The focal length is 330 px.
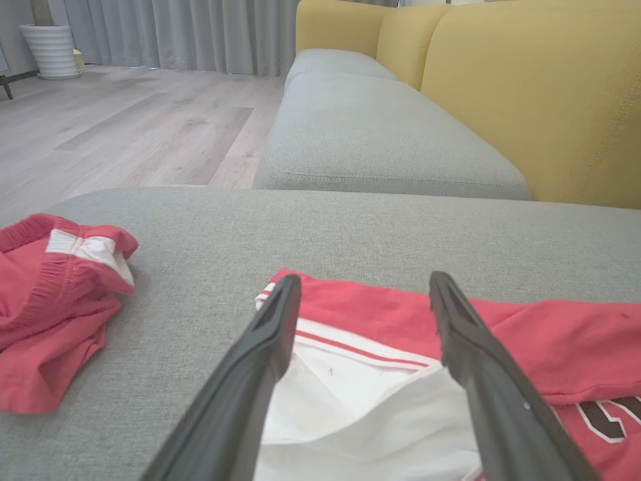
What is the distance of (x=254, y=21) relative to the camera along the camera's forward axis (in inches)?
127.18

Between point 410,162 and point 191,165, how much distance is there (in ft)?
3.60

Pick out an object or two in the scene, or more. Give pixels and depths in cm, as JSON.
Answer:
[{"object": "yellow backrest", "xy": [590, 100], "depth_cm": 53.2}]

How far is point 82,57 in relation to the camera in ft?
9.95

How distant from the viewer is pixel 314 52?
7.183ft

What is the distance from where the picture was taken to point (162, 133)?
1.75 meters

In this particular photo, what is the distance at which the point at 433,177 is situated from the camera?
595 millimetres

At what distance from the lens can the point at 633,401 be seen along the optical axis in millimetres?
175

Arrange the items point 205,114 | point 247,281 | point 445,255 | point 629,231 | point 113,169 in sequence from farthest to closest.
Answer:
point 205,114, point 113,169, point 629,231, point 445,255, point 247,281

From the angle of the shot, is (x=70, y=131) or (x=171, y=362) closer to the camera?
(x=171, y=362)

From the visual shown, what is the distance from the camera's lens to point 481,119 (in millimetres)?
917

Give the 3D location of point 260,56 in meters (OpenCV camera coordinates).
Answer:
(-0.584, -1.829, 3.390)

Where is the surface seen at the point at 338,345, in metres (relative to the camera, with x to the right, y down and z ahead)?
(0.012, 0.069, 0.211)

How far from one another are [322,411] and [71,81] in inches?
134.70

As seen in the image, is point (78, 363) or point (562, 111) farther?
point (562, 111)

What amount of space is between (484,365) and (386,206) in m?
0.35

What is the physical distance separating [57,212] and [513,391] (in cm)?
47.7

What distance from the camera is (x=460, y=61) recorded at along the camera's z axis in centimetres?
107.2
